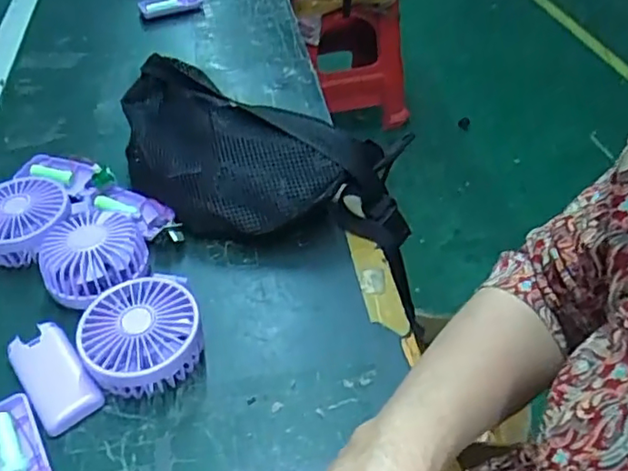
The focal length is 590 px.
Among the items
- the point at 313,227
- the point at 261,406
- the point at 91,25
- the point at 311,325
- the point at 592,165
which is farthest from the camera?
the point at 592,165

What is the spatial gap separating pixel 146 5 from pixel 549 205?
142.3 centimetres

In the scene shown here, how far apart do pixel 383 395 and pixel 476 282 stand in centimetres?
115.2

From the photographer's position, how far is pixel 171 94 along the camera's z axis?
1.912 feet

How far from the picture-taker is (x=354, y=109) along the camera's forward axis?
1.90 m

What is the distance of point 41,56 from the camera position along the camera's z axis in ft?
2.70

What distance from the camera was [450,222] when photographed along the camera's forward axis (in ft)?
5.70

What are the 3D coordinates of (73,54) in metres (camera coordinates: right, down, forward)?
(-0.345, -0.260, 0.827)

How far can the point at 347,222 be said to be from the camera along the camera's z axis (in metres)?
0.55

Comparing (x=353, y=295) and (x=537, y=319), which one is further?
(x=353, y=295)

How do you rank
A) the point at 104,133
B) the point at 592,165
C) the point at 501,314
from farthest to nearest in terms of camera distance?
the point at 592,165
the point at 104,133
the point at 501,314

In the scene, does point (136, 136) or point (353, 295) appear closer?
point (353, 295)

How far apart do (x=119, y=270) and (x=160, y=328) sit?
87 mm

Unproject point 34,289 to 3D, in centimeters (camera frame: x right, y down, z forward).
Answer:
(-26.1, 5.1, 53.9)

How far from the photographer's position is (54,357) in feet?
1.44

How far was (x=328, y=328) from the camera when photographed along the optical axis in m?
0.47

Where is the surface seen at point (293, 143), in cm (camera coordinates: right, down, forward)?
(-1.8, -8.0, 51.5)

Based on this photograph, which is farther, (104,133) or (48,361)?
(104,133)

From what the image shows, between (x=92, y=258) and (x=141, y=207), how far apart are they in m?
0.11

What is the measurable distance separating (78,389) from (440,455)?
0.26 m

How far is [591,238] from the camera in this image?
0.32 m

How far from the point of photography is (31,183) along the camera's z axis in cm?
53.7

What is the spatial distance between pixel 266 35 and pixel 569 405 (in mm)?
688
